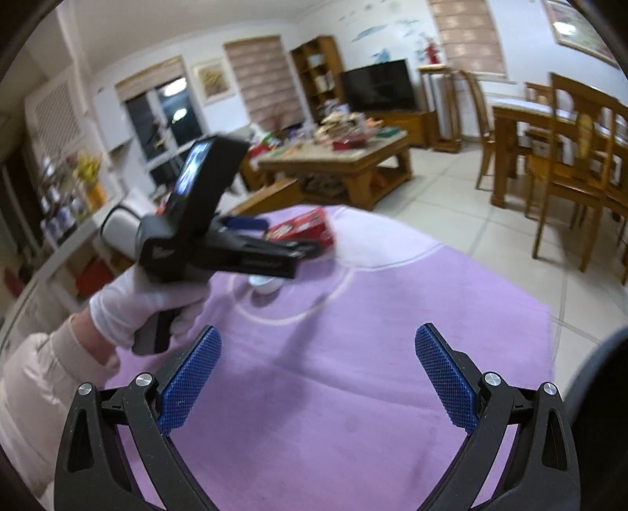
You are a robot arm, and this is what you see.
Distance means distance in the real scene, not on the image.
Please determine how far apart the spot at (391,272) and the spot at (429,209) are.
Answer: 1.6 metres
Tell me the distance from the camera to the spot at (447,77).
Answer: 1.9 metres
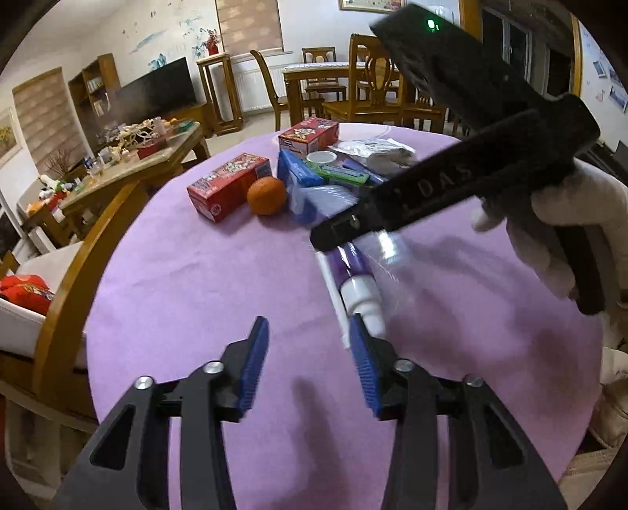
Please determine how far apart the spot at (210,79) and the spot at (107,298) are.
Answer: 3.4 metres
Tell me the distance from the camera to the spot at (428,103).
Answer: 1.4 metres
